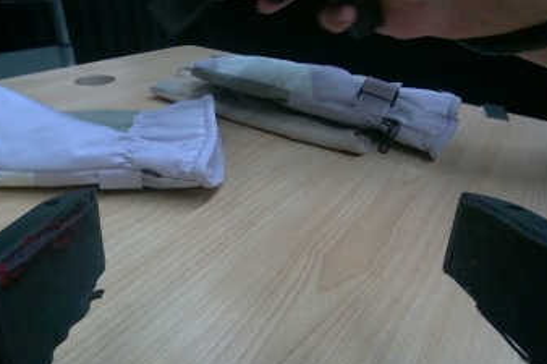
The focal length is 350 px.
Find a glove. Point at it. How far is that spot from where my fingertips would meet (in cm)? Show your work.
Where the fingertips would meet: at (271, 214), depth: about 11.4 cm
Glove: at (368, 104), depth: about 29.1 cm
Ahead = object depth - fingertip depth = 29.1 - 11.4 = 17.7 cm
Right of the fingertips: about 9.6 cm
Down from the fingertips: about -8.0 cm
Total distance = sqrt(ahead^2 + right^2 + down^2) = sqrt(17.7^2 + 9.6^2 + (-8.0)^2) = 21.7 cm
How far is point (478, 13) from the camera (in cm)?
21.3
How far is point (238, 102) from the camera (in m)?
0.35
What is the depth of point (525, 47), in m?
0.21
